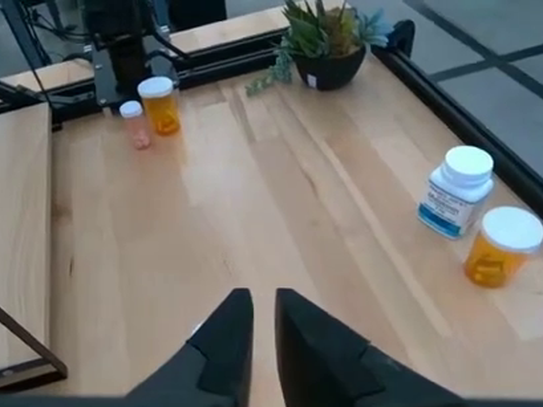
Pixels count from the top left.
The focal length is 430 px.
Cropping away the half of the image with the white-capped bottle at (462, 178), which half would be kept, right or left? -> Left.
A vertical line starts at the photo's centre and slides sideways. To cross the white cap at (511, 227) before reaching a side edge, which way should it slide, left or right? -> Right.
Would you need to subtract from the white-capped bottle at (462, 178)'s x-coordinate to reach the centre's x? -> Yes.
